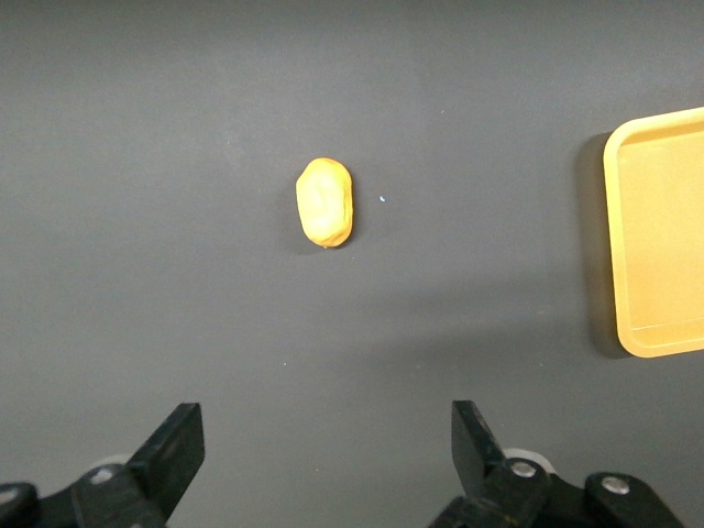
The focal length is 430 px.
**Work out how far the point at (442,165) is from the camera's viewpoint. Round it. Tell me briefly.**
About 19 inches.

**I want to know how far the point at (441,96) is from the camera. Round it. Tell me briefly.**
Around 18 inches.

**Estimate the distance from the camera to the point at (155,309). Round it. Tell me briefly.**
Around 20 inches.

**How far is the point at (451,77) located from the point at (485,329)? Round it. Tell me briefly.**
About 11 inches apart.

